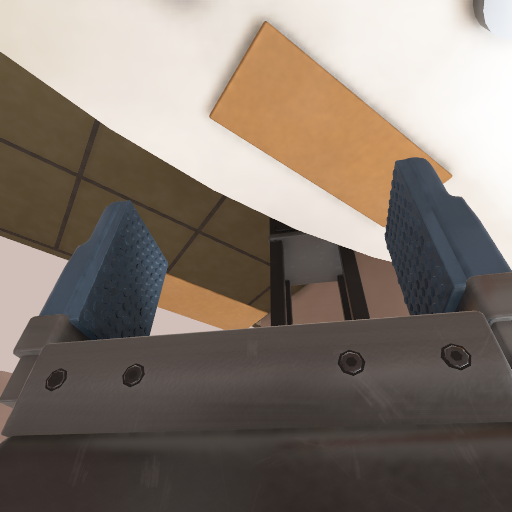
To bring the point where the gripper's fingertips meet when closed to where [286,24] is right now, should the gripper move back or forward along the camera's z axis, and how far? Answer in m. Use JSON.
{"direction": "forward", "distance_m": 0.039}

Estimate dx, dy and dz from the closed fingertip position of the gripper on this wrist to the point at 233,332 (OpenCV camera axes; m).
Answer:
(-0.008, 0.030, -0.061)

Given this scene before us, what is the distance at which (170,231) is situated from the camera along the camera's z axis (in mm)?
1317

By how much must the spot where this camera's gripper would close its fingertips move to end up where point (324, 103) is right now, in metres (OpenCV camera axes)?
(0.037, -0.075, 0.062)

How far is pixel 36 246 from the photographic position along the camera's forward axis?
4.597 feet

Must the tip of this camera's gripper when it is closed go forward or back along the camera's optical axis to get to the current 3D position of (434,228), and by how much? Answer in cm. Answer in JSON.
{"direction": "back", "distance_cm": 4.4}

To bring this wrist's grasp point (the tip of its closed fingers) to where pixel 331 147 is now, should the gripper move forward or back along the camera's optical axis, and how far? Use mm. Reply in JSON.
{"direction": "forward", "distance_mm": 83}

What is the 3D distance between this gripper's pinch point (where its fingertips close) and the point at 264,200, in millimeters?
127

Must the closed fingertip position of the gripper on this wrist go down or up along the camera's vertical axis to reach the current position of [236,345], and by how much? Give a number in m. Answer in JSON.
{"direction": "down", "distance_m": 0.033}

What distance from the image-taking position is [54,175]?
3.706 feet

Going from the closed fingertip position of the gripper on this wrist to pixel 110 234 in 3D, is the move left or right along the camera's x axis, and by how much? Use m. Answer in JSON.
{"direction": "left", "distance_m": 0.052}

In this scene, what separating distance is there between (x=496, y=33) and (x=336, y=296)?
123.9 centimetres

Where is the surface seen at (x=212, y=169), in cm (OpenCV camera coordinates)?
(-3.1, -6.2, 23.5)

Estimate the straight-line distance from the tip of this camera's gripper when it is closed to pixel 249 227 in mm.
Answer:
1165

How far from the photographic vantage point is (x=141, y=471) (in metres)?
0.05

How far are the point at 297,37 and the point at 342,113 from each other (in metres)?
0.05

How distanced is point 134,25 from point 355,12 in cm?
11.3

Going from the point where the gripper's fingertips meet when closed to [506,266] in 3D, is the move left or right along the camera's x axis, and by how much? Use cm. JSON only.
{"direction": "right", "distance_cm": 5.4}

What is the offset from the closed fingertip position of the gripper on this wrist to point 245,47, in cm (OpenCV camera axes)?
(-0.9, -9.8, 4.7)

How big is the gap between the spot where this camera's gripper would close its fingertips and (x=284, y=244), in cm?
56.7
